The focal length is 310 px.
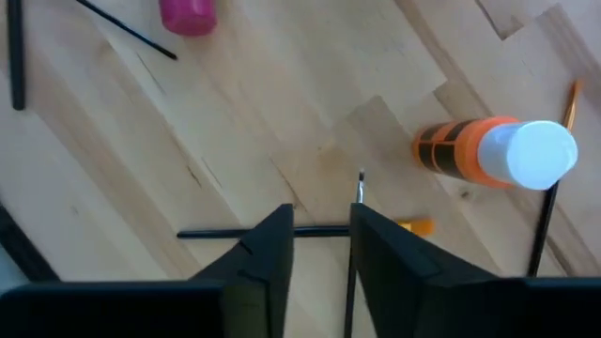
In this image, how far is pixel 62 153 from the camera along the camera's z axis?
0.741 ft

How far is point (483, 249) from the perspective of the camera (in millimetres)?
215

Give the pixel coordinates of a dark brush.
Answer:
(235, 233)

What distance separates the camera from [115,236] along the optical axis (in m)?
0.230

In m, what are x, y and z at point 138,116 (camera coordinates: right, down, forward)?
(-0.117, -0.036, 0.221)

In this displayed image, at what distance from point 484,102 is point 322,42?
4.67 inches

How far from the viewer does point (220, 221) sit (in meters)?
0.225

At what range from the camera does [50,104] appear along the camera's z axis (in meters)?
0.223

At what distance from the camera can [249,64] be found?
8.42 inches

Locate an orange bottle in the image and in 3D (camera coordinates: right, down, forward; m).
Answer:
(470,154), at (0.080, -0.005, 0.141)

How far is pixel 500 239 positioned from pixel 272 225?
0.200 meters

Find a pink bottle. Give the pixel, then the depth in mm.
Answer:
(188, 14), 185 mm

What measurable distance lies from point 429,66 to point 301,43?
8.9 cm

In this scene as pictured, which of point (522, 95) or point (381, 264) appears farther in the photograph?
point (522, 95)

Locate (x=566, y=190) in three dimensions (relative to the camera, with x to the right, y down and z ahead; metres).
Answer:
(0.185, 0.017, 0.209)

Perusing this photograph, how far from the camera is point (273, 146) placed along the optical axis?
0.715ft

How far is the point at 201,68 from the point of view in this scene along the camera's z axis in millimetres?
216

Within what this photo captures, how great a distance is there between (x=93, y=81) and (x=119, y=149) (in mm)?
53

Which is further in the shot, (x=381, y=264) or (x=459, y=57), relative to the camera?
(x=459, y=57)
